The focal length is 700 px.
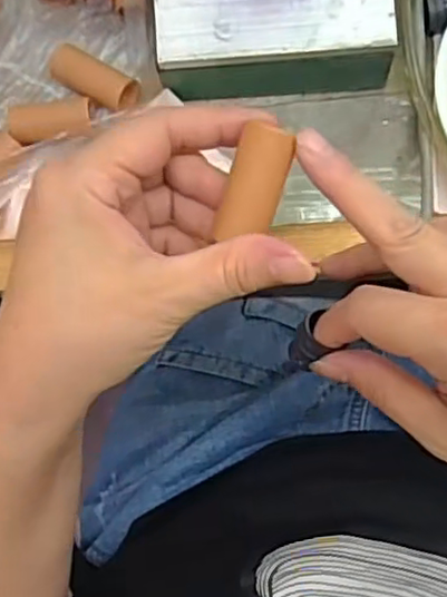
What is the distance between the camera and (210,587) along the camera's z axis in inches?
11.36

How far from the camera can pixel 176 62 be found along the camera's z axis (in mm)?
362

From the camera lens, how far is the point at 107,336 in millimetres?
245

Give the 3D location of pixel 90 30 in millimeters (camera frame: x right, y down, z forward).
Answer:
(-75, -154, 415)

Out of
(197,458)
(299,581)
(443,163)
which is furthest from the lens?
(197,458)

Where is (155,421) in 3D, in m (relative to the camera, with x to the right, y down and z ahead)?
(-0.043, 0.079, 0.450)

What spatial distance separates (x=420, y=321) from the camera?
23.7 centimetres

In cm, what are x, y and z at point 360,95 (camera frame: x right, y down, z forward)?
(7.9, -11.7, 40.3)

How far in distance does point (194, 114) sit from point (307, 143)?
4.1 cm

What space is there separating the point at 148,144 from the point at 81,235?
0.04m

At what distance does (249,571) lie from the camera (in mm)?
295

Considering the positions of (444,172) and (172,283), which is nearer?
(172,283)

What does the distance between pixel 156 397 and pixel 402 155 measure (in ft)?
0.70

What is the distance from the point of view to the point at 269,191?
25.2 cm

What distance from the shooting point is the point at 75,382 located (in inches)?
9.70

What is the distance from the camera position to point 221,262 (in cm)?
24.2

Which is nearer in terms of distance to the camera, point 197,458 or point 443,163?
point 443,163

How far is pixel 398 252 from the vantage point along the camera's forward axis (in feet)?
0.80

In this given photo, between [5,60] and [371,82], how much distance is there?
21.1cm

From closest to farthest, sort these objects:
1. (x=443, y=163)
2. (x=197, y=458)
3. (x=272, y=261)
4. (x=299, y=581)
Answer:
(x=272, y=261) → (x=299, y=581) → (x=443, y=163) → (x=197, y=458)

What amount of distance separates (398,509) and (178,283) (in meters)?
0.18

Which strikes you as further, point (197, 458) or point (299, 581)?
point (197, 458)

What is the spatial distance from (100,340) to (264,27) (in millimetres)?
197
